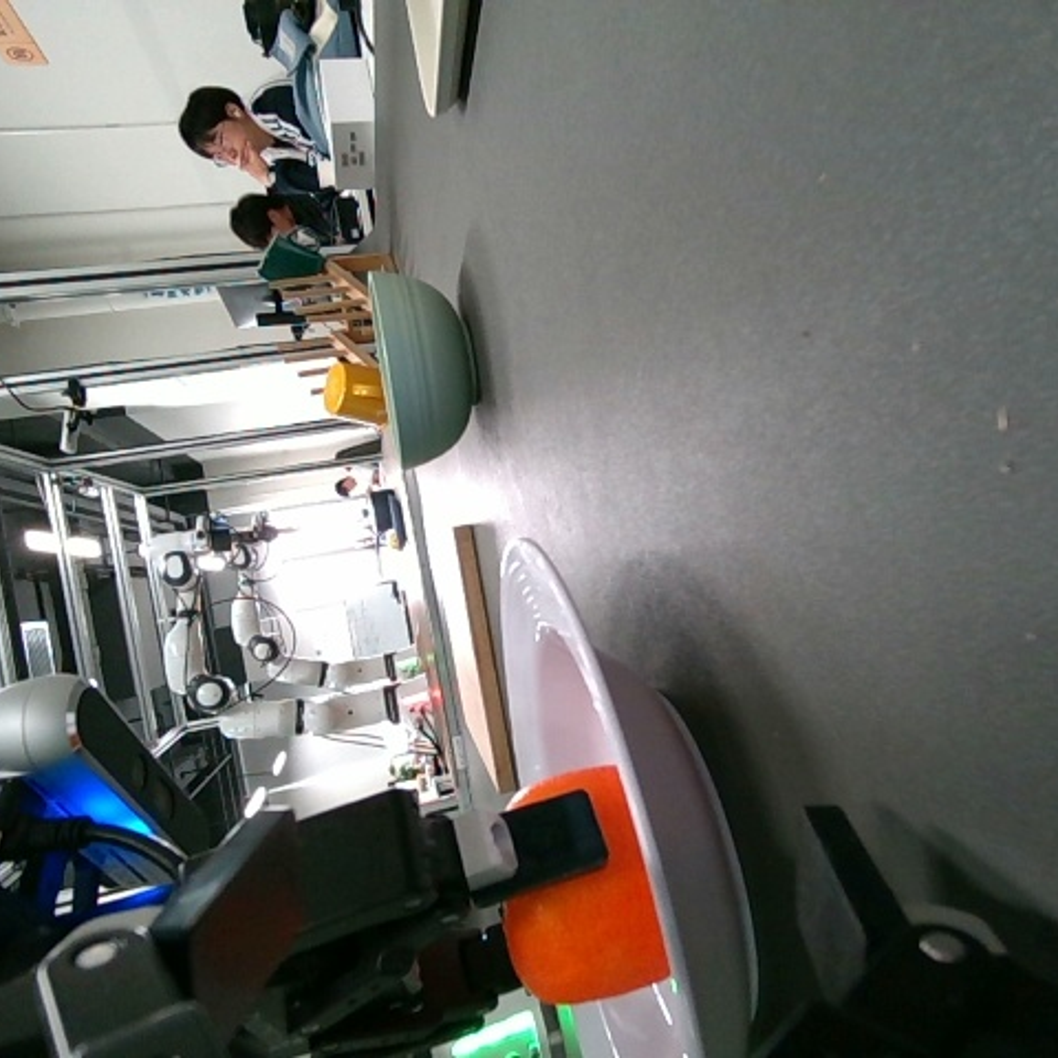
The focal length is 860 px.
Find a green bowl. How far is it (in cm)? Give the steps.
Position in the image: (419, 331)
Edges: (412, 278), (443, 452)
Apparent size = √((443 - 412)² + (452 - 278)²) = 177 px
True size ≈ 11.2 cm
Depth = focal length × true size / apparent size = 860 × 11.2 / 177 = 54.4 cm
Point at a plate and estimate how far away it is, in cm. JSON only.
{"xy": [695, 1023], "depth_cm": 16.3}
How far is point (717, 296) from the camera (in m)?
0.183
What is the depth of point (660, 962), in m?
0.222
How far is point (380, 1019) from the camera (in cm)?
25.8
